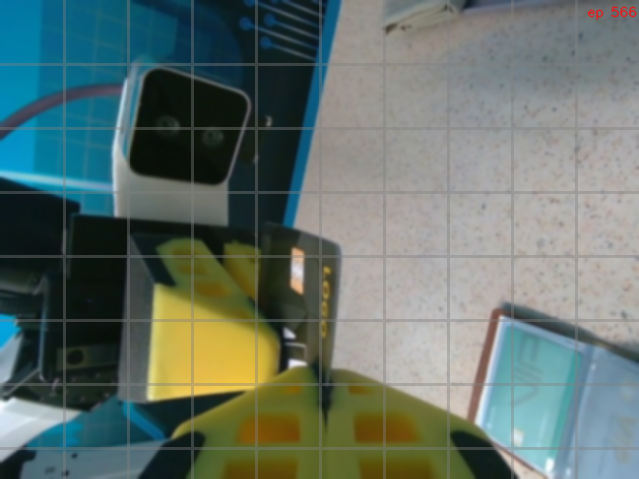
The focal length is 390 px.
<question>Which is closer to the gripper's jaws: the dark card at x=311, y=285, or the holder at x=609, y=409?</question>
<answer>The dark card.</answer>
